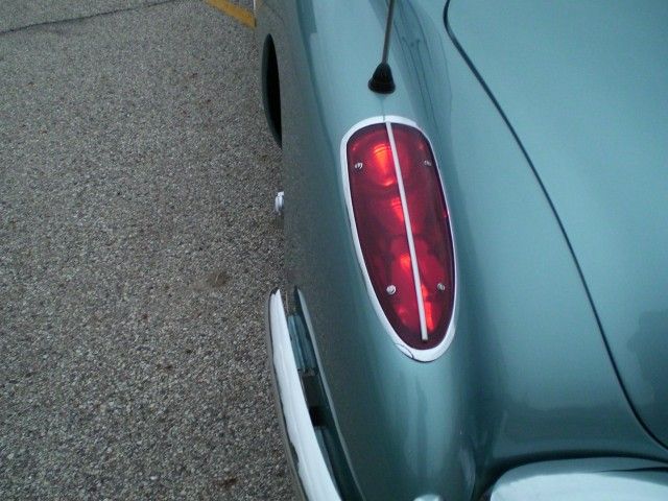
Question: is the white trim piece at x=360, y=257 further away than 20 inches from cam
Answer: Yes

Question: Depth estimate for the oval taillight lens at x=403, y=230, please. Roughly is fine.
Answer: Around 110 centimeters

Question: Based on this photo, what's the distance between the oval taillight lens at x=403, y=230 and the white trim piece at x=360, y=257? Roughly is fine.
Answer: Around 5 centimeters

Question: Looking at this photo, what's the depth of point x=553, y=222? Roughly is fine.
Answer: Around 111 centimeters

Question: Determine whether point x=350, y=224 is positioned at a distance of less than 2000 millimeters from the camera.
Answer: Yes

